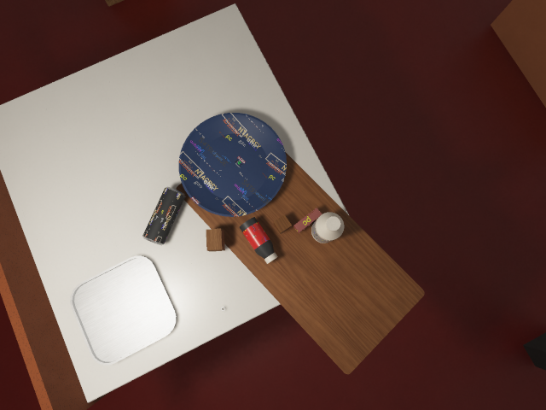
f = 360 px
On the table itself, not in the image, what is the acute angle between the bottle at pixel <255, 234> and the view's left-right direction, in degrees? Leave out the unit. 56
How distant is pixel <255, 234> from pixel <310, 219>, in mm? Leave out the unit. 136
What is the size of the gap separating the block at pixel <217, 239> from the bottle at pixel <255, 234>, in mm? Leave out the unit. 40
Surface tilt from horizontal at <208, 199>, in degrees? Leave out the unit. 31
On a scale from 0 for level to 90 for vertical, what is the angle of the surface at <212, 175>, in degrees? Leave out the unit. 0
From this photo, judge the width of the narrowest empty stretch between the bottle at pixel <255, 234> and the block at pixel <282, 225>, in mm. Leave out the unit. 30
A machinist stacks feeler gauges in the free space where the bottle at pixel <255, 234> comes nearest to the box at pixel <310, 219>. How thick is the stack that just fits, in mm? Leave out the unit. 66
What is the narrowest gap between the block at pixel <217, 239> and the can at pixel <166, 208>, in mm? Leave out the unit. 85
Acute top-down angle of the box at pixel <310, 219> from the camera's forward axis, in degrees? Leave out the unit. 51
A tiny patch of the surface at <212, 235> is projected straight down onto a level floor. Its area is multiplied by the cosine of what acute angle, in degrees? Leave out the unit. 0
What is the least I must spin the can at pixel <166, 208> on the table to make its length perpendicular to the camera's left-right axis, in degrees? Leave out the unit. 21
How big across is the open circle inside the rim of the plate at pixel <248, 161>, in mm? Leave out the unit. 255
